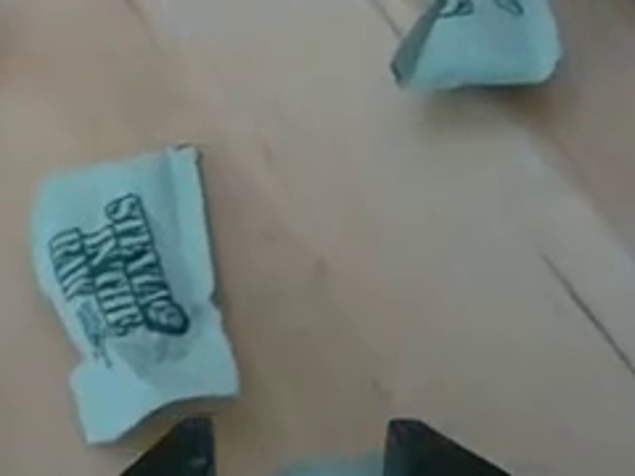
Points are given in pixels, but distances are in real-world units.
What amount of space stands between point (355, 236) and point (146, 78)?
0.058m

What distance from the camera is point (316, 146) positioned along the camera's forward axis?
0.158 metres

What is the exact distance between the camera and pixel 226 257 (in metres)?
0.148

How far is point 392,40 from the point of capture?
6.64 inches

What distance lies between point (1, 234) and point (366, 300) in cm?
7.1

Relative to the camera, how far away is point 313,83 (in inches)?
6.54

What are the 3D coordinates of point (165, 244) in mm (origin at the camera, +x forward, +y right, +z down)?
(145, -26, 1)

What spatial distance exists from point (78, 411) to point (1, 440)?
0.014 metres

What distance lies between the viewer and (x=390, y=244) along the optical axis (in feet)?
0.477

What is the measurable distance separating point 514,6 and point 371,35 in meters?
0.027

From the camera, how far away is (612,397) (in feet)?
0.416

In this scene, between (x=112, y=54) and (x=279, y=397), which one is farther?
(x=112, y=54)

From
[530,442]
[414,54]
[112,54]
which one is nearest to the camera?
[530,442]

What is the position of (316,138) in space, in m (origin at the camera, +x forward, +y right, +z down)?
(0.159, -0.001, -0.018)

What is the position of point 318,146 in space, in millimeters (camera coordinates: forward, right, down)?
(158, 0, -16)

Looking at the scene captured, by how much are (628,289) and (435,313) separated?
29 millimetres

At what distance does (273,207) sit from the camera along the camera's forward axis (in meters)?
0.153

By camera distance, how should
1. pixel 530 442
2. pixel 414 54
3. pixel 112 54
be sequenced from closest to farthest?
pixel 530 442 < pixel 414 54 < pixel 112 54

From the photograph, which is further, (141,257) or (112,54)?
(112,54)

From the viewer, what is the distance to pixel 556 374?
0.130 meters

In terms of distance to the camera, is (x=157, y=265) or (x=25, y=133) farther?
(x=25, y=133)

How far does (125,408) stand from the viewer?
0.127 m
